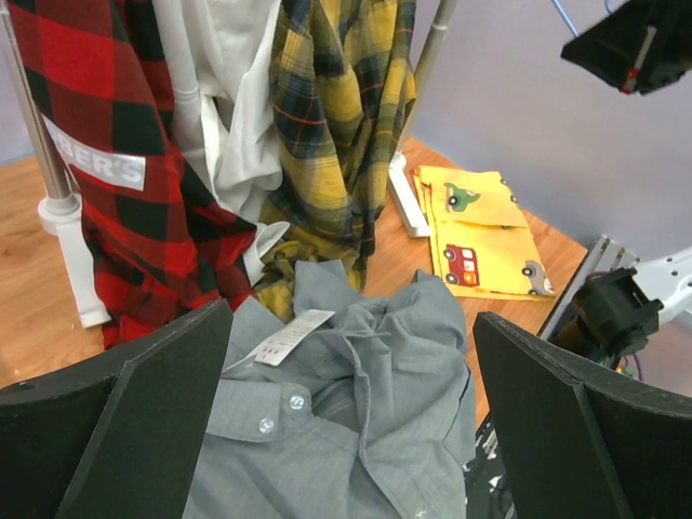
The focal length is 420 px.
**Question:** Should a centred tool travel away from or towards the right side of the frame to grab the plaid shirt at (167, 248)?
**Answer:** away from

**Question:** If a spotlight crossed the photo starting at the left edge, would it light the plaid shirt at (167, 248) after or before lighting the centre?
**Answer:** before

